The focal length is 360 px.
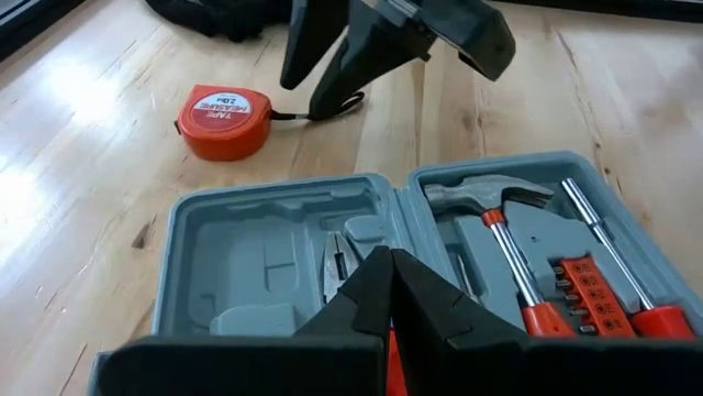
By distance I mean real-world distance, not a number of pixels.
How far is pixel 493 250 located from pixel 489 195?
0.127ft

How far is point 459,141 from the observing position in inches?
10.48

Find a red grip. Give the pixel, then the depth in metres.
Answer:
(546,320), 0.167 metres

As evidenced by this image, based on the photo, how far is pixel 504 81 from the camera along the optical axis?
0.314 metres

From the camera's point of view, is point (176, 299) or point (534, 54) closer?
point (176, 299)

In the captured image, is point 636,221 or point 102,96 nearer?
point 636,221

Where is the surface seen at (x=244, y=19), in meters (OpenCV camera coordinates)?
(-0.103, -0.170, 0.331)

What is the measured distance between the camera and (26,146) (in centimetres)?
24.5

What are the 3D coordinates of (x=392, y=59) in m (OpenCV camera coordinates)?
(0.023, -0.083, 0.208)

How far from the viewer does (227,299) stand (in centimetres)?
18.6

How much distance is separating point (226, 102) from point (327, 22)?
8.8cm

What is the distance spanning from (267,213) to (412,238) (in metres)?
0.089

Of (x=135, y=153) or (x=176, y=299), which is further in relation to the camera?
(x=135, y=153)

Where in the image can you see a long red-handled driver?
(664,321)

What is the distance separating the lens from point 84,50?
1.045 ft

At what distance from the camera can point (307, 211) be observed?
8.54 inches

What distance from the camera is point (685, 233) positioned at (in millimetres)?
222

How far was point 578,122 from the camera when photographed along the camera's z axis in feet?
0.930

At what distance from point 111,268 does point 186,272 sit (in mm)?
45
